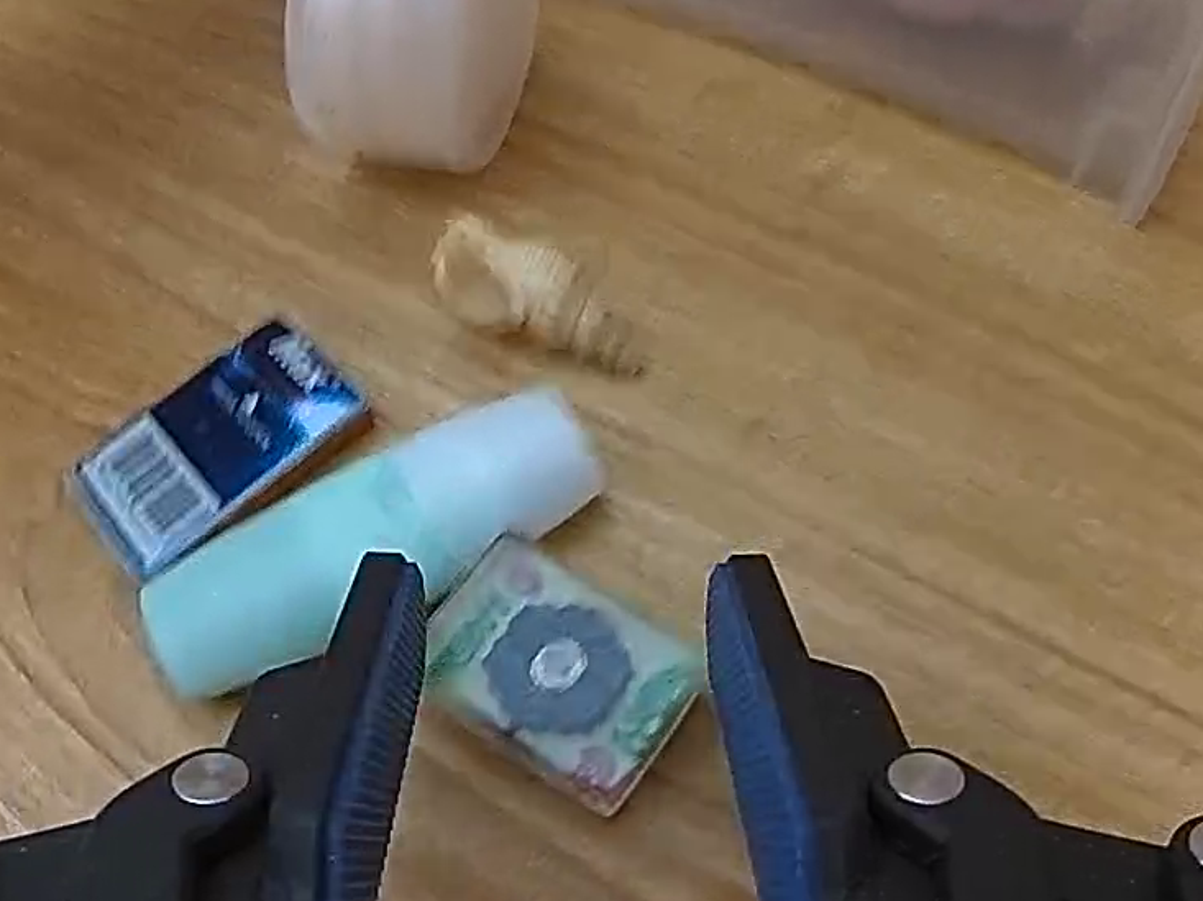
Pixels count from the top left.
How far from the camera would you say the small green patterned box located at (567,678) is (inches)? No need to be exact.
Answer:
around 5 inches
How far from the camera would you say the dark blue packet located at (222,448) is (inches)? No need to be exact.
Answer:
around 6 inches
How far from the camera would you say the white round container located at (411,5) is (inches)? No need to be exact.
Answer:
around 6 inches
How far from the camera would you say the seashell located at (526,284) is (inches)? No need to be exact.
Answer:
around 7 inches
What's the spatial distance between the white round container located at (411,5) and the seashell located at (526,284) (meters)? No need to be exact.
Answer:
around 0.05 meters
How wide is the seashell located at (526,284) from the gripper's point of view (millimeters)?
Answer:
around 17 millimeters
